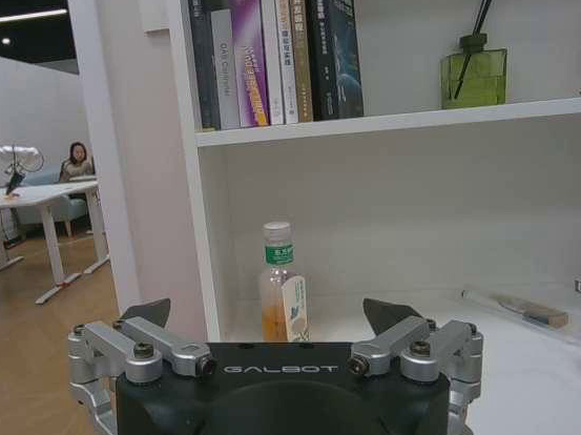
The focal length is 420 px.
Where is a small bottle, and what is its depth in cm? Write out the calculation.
Location: (281, 284)
Edges: (260, 283), (304, 280)
Size in the image = √((304 - 260)² + (283 - 280)²) = 44 px
Actual size ≈ 6.6 cm
Distance = focal length × actual size / size in the image = 420 × 6.6 / 44 = 63.0 cm
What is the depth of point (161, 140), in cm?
80.3
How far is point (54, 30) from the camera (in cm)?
512.4
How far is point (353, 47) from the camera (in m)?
0.694
